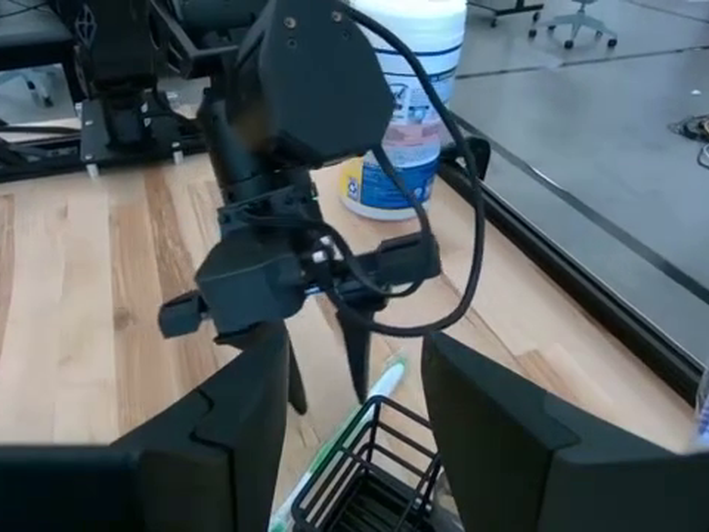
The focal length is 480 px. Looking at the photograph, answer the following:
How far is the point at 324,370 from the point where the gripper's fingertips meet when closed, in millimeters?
276

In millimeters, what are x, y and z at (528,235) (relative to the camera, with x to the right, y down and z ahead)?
(177, -31, 511)

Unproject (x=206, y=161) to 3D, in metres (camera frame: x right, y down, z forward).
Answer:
(-0.197, -0.138, 0.622)

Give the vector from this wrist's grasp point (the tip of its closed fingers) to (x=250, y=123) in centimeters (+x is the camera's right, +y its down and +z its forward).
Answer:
(-5.0, -8.7, 11.6)

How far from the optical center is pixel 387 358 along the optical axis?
393 millimetres

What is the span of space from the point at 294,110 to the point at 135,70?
424 millimetres

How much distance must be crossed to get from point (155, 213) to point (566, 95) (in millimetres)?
3454

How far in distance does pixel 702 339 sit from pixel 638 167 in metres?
1.25

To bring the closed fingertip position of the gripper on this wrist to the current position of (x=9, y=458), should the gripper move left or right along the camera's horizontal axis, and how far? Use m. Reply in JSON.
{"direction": "left", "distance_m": 0.027}

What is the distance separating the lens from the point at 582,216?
223.7cm

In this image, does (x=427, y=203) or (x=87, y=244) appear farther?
(x=427, y=203)

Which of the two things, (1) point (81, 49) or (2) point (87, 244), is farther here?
(1) point (81, 49)

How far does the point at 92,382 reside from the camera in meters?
0.35

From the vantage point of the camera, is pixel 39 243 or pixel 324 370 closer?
pixel 324 370

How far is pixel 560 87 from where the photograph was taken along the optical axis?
347.8 cm

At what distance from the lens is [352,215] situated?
549 mm

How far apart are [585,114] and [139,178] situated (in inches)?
125.33

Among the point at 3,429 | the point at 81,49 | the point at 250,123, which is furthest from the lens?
the point at 81,49

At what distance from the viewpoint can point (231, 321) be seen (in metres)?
0.24

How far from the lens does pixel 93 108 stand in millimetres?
654

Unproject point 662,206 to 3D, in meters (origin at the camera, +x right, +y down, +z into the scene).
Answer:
(1.412, -0.276, 2.343)

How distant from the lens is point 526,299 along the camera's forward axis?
18.09 inches

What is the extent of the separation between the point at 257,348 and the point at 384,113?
0.16m

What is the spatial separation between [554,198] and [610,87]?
172.0 centimetres

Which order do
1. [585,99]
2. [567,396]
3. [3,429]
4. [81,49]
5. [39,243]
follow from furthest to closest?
[585,99] > [81,49] > [39,243] > [567,396] > [3,429]

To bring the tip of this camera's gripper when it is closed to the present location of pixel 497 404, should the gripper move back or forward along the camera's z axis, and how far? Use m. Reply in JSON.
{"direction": "back", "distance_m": 0.037}

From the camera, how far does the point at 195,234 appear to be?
1.638 ft
